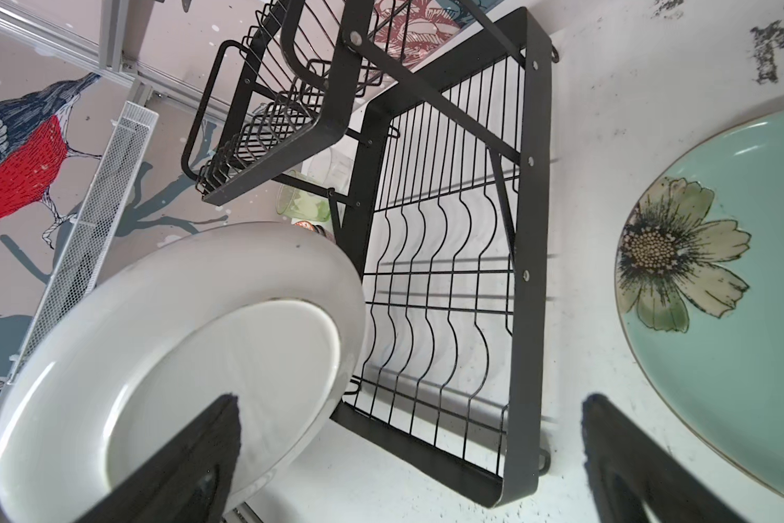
Input: In photo terms, if a rope tied to the plate located at (766, 257) is pulled leftwards, does the plate located at (766, 257) move away from the centre or toward the centre?
Output: Toward the centre
Input: If the robot turned its wrist camera as little as possible so that the plate located at (766, 257) ended up dead centre, would it turn left or right?
Output: Right
Input: If this image were rotated 180 degrees, which side of the painted flower located at (672, 248) would the gripper be on, left or right?
Output: Right
Input: Which side of the image centre is crowded by the painted flower located at (672, 248), left or right?
Output: Right
